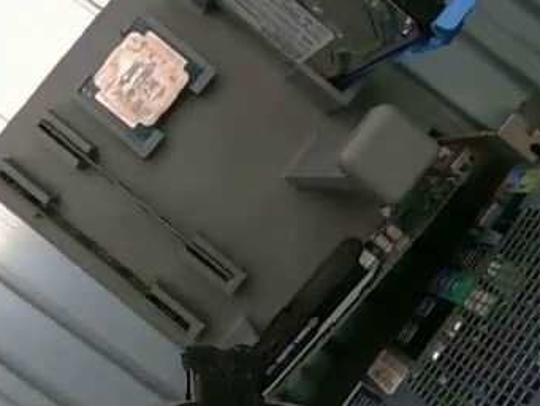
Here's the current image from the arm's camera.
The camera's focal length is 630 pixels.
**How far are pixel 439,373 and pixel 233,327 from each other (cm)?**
11.2 centimetres

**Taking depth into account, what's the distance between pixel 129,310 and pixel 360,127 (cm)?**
19.1 centimetres

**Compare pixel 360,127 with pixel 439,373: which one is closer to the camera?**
Pixel 360,127

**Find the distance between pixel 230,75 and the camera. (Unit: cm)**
36.2 centimetres

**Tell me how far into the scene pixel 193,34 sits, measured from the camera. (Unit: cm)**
35.7 centimetres

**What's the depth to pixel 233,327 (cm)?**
36.4 centimetres

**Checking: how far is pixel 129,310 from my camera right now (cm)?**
36.3 centimetres

